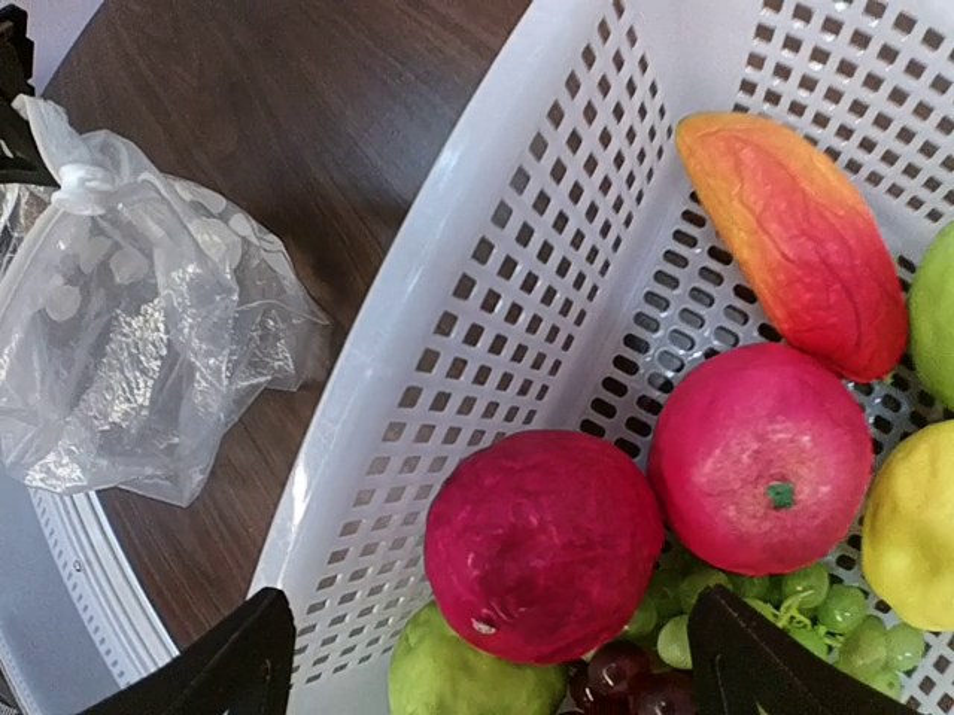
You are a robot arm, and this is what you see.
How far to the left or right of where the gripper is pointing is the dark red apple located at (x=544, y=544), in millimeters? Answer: 13 mm to the right.
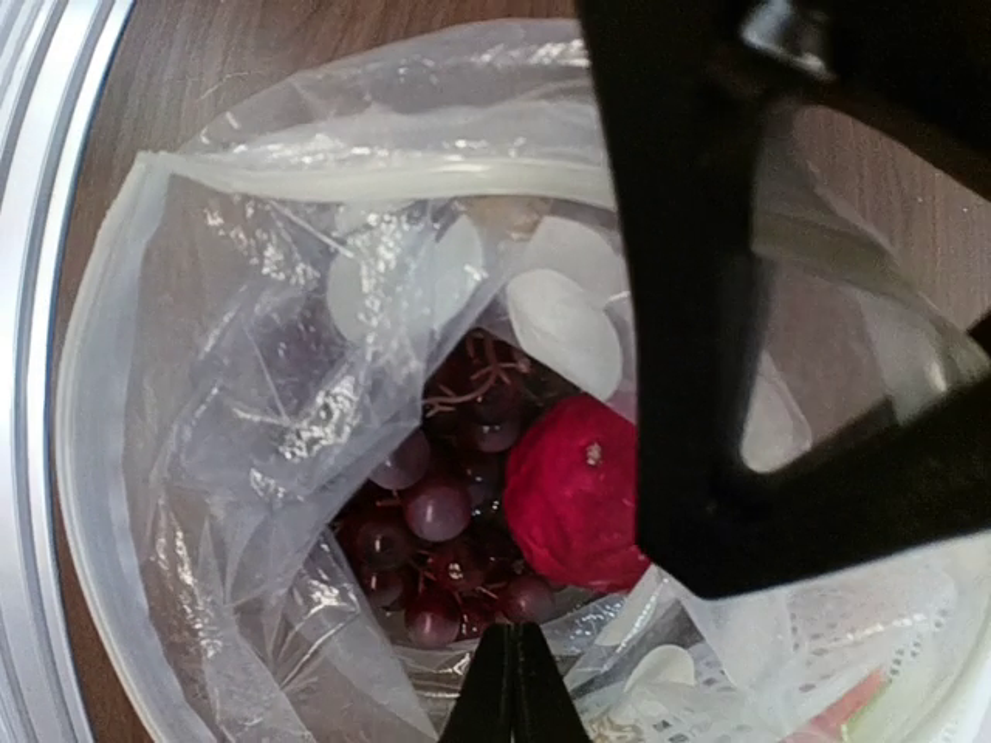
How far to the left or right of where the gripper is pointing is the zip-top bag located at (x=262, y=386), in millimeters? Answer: 83 mm to the left.
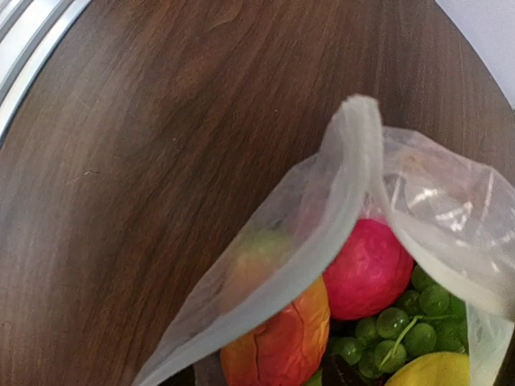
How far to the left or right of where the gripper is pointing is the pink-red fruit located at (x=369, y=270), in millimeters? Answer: 59 mm to the right.
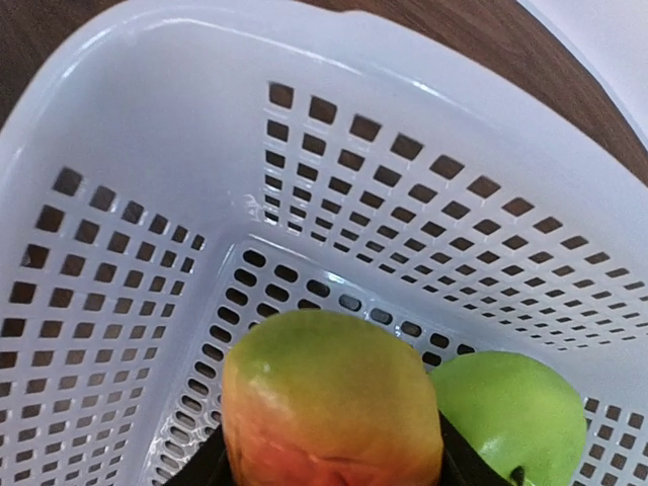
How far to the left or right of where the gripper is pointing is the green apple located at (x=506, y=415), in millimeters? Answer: 55 mm to the right.
